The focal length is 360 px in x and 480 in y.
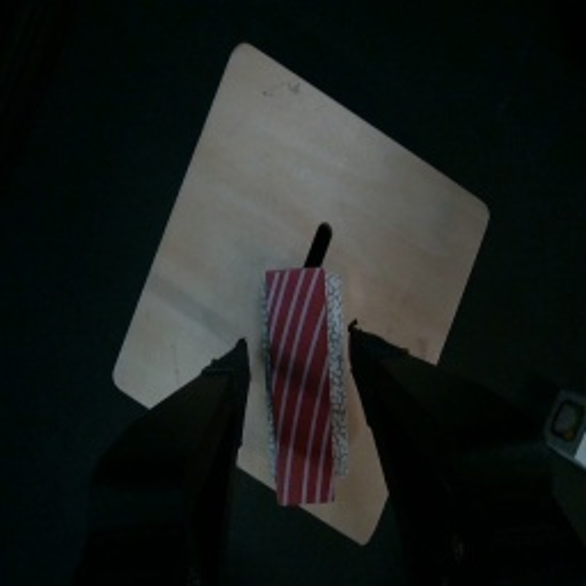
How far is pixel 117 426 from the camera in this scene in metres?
0.255

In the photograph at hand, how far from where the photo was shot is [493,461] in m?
0.072

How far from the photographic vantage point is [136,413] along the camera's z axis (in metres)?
0.255

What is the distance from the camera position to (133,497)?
0.227 ft
